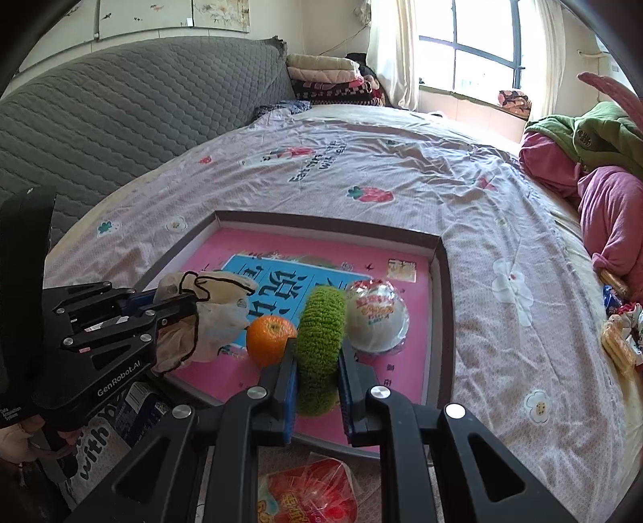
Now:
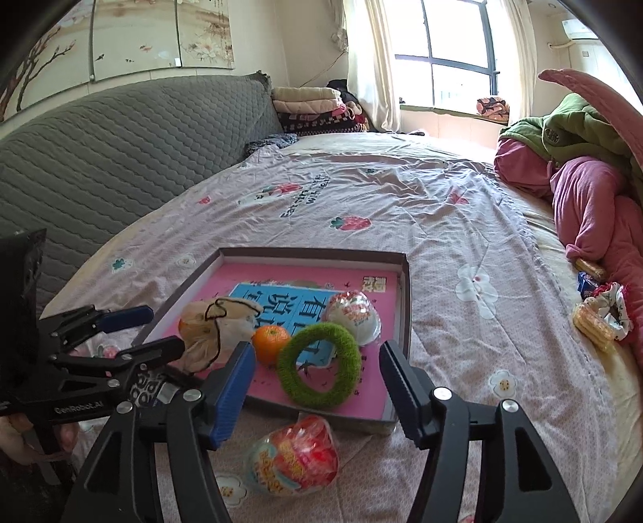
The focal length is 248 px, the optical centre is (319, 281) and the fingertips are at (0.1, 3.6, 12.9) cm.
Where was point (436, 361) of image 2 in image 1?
[474, 375]
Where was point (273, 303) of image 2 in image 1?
[276, 283]
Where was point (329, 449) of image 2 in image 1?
[348, 500]
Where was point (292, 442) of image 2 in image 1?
[300, 496]
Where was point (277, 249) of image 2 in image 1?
[284, 216]
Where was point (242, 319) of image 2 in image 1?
[232, 303]
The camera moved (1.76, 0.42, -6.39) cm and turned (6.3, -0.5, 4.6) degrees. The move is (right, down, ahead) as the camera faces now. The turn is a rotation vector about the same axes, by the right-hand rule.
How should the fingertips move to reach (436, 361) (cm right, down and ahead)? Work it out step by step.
In image 1: (474, 375)
Lens distortion: too large to triangulate
Estimated depth ≈ 21.4 cm
Right of the camera ≈ 11.5 cm
Down from the camera ≈ 7.8 cm
From the fingertips = (right, down, depth) − fingertips = (11.5, 7.8, 21.4) − (0.1, 3.6, 12.9) = (11.4, 4.2, 8.5) cm
Between the fingers? no
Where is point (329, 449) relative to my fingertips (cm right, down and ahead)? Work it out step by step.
In image 1: (348, 500)
Lens distortion: too large to triangulate
Estimated depth ≈ 13.8 cm
Right of the camera ≈ 0.7 cm
Down from the camera ≈ 11.2 cm
From the fingertips = (right, down, depth) − fingertips = (0.7, 11.2, 13.8) − (0.1, 3.6, 12.9) = (0.6, 7.6, 0.9) cm
Between the fingers? no
